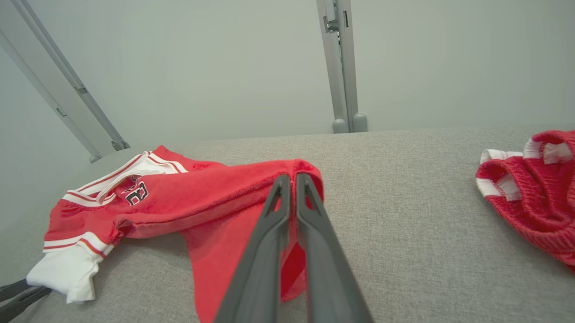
Prompt: Compute the depth difference, the point at (160, 72) minus the point at (452, 232). In inches, please. Round it.
Response: 21

Prompt: Is the point at (465, 150) less than 20 inches away from where the picture was taken?
Response: Yes.

Prompt: From the point at (452, 232), how far is the point at (469, 113), in inches? Round it.
Response: 21

Prompt: How far away from the viewer does the point at (469, 113) sit, in inches? Round it.
Response: 22

Prompt: What's the range from the camera to the point at (80, 213), in inches? Round it.
Response: 12

Prompt: So how far away from us is the point at (370, 28) in this picture, in inches? Round it.
Response: 20

